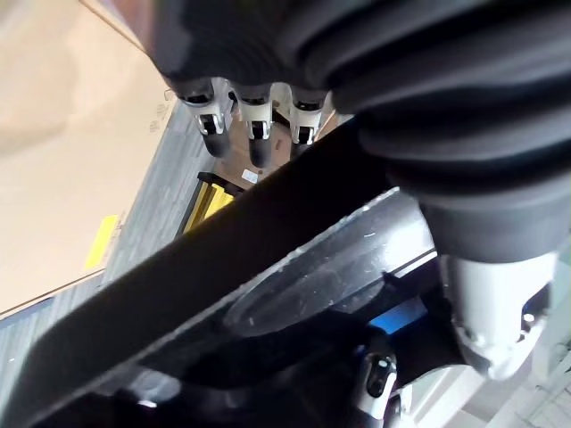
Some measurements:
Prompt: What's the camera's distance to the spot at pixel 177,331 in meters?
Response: approximately 0.088 metres

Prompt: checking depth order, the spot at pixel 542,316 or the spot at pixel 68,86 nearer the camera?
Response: the spot at pixel 542,316

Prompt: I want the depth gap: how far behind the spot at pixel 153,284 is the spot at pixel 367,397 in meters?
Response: approximately 0.064 metres

